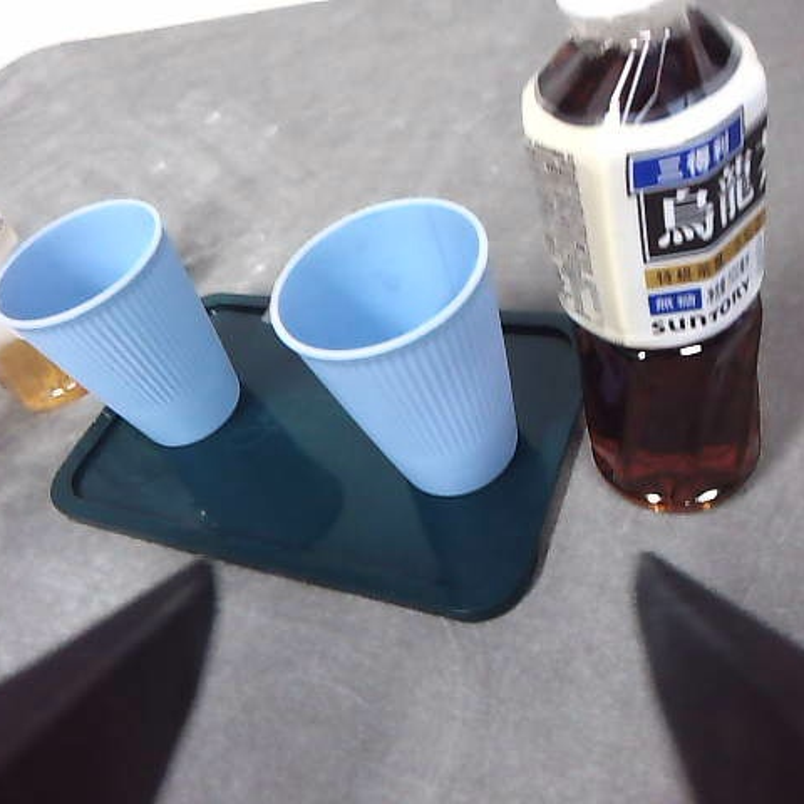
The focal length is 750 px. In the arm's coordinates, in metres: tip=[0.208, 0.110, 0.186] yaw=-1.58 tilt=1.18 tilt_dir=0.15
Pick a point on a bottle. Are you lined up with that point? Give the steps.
Bottle: at (645, 113)
Spot straight below the gripper: below the picture
Error right in the picture ≈ 0.057 m
Error up in the picture ≈ 0.106 m
Picture right, in the arm's axes = (cos(yaw), sin(yaw)) = (cos(-1.58), sin(-1.58)) = (-0.009, -1.000)
Picture up, in the arm's axes = (-sin(yaw), cos(yaw)) = (1.000, -0.009)
Move = error right · picture right + error up · picture up = 0.057 · (-0.009, -1.000) + 0.106 · (1.000, -0.009) = (0.105, -0.058) m
Goal = tip + move = (0.208, 0.110) + (0.105, -0.058) = (0.313, 0.052) m
Length of the move = √(0.105² + (-0.058)²) = 0.120 m
Lined up (within 0.02 m)? 0.120 ≥ 0.02, so no
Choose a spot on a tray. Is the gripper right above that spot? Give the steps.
Tray: at (287, 493)
Spot straight below the gripper: below the picture
Error right in the picture ≈ -0.121 m
Error up in the picture ≈ 0.152 m
Picture right, in the arm's axes = (cos(yaw), sin(yaw)) = (cos(-1.58), sin(-1.58)) = (-0.009, -1.000)
Picture up, in the arm's axes = (-sin(yaw), cos(yaw)) = (1.000, -0.009)
Move = error right · picture right + error up · picture up = -0.121 · (-0.009, -1.000) + 0.152 · (1.000, -0.009) = (0.153, 0.120) m
Goal = tip + move = (0.208, 0.110) + (0.153, 0.120) = (0.361, 0.230) m
Length of the move = √(0.153² + 0.120²) = 0.194 m
Lined up (within 0.02 m)? 0.194 ≥ 0.02, so no
